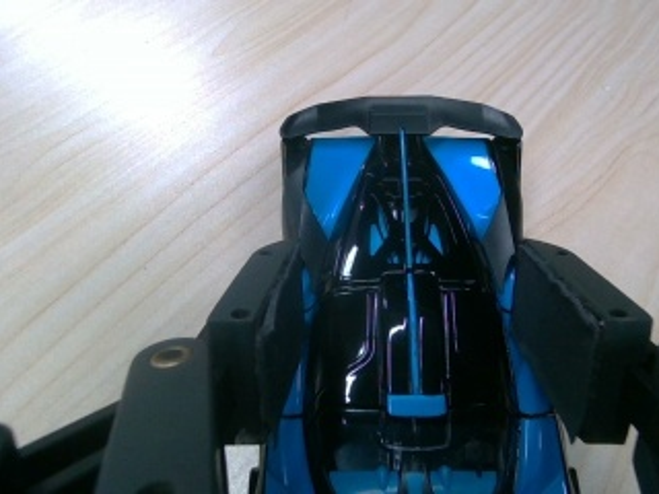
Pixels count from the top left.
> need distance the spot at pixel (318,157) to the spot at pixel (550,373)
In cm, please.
7.0
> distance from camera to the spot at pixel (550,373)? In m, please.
0.075
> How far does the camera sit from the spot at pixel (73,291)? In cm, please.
14.2
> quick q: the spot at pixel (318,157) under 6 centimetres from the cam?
nope
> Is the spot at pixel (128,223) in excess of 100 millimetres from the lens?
yep
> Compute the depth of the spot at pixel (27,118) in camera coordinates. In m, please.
0.183
